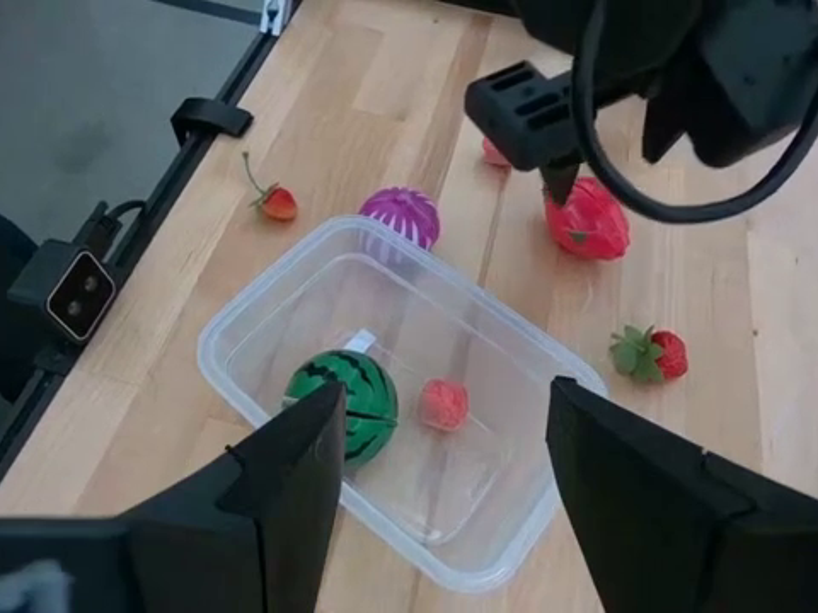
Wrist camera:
> If this photo were flipped left-to-right, would the green striped ball located at column 368, row 387 appear to the left or right of the strawberry located at column 653, row 355?
1) right
2) left
1) right
> Someone meant to say 'the right one' of the green striped ball located at column 368, row 387 and the strawberry located at column 653, row 355, as the camera sees them, but said 'the left one' by mistake. Which did they intend, the green striped ball located at column 368, row 387 or the strawberry located at column 653, row 355?
1) the strawberry
2) the green striped ball
1) the strawberry
